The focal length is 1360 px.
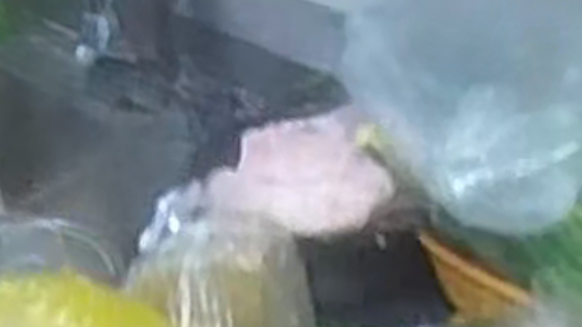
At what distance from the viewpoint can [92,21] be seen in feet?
4.538

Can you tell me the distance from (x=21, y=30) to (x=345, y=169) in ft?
2.424

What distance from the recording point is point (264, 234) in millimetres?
926

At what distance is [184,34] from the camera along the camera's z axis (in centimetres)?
138.8

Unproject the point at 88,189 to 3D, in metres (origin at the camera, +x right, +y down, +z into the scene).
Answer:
(-0.239, 0.031, 1.593)

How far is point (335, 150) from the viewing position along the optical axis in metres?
1.019

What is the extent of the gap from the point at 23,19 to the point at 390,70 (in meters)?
0.813

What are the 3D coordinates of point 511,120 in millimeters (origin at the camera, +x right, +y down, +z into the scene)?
(122, -24, 758)

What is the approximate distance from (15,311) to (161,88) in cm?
54.6

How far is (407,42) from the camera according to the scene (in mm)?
910

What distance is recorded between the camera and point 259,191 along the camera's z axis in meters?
1.035

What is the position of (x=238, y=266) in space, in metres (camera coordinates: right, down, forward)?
(-0.035, 0.068, 0.893)

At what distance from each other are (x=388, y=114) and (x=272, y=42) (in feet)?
1.209

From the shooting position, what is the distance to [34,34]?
1609 millimetres

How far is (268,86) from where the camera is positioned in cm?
123.3

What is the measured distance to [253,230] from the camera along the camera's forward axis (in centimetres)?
93.2
